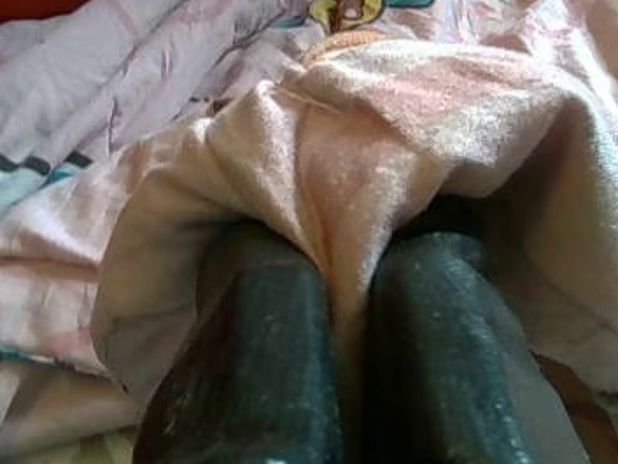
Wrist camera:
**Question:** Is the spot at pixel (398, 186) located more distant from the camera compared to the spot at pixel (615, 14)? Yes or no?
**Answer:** no

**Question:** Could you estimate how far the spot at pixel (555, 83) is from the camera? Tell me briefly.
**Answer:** Roughly 9.0cm.

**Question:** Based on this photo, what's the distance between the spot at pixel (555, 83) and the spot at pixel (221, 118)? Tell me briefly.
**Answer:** Roughly 4.4cm.

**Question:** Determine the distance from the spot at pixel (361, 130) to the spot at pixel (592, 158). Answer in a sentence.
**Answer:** It's about 3.1cm.

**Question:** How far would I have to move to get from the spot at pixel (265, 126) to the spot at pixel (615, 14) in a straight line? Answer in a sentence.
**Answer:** I get 55.1cm.

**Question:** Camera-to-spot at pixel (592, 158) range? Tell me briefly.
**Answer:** Maybe 8.9cm.

